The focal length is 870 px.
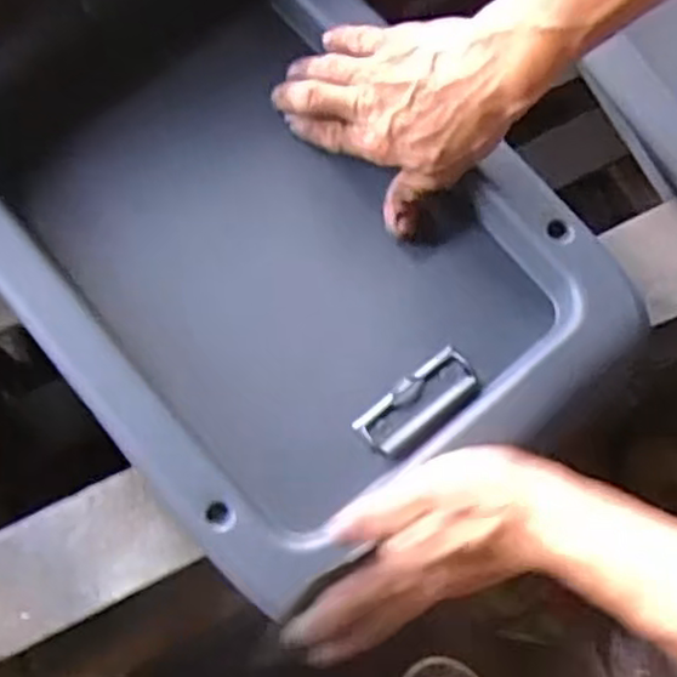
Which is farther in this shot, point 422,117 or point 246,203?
point 246,203

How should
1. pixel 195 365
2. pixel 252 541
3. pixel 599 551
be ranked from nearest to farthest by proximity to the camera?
pixel 599 551 < pixel 252 541 < pixel 195 365

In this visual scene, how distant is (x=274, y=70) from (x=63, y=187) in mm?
154

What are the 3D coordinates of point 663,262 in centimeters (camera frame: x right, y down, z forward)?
(20.0, -4.7, 54.0)

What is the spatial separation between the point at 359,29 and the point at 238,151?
0.346ft

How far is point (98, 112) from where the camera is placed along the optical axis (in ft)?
1.83

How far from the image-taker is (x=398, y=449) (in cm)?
49.7

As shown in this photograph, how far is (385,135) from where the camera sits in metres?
0.50

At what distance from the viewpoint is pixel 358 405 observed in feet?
1.70

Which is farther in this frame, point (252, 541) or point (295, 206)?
point (295, 206)

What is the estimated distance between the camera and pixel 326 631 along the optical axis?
1.437ft

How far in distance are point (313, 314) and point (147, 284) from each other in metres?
0.10

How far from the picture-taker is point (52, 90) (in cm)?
55.2

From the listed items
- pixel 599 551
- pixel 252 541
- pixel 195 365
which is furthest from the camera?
pixel 195 365

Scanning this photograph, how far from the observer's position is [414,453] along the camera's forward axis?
0.49 meters

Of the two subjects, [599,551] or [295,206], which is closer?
[599,551]

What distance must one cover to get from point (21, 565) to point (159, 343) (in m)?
0.15

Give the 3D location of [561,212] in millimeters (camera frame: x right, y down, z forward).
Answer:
(132, -74, 519)

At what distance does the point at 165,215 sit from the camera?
0.54 meters

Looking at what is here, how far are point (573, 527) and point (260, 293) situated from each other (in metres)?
0.25

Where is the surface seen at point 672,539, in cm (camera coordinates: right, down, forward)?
(13.9, 8.4, 36.2)

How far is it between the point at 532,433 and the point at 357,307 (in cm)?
13.0

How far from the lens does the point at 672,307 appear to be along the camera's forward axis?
53.3cm
